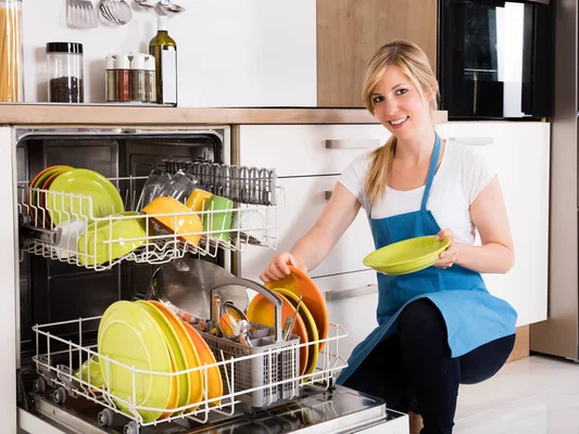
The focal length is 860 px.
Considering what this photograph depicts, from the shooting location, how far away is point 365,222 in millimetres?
2302

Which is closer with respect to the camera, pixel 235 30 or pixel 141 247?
pixel 141 247

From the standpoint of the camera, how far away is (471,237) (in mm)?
2076

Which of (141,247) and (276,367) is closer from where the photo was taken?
(276,367)

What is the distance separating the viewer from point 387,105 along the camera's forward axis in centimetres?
204

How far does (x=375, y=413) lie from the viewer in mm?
1539

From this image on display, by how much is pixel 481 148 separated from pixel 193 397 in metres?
1.56

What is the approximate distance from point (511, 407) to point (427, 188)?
2.73 feet

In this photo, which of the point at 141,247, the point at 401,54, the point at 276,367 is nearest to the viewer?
the point at 276,367

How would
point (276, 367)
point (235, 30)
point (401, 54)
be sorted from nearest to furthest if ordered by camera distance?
point (276, 367) < point (401, 54) < point (235, 30)

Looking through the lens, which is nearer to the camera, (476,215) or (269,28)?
(476,215)

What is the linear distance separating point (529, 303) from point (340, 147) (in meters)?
1.08

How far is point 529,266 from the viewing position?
2.87m

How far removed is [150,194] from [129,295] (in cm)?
42

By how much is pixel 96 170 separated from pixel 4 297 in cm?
56

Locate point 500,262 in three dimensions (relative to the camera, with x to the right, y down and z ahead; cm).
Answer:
(49, 10, 198)

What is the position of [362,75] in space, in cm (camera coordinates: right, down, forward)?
(24, -48, 287)

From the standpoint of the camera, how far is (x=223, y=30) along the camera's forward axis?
261 cm

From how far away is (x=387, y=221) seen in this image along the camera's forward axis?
205 centimetres

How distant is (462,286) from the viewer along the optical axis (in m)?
2.03

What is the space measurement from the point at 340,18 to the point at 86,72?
37.7 inches

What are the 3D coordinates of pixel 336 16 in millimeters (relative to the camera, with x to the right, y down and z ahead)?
(156, -668, 2861)

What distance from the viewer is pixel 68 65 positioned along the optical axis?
2.12 m
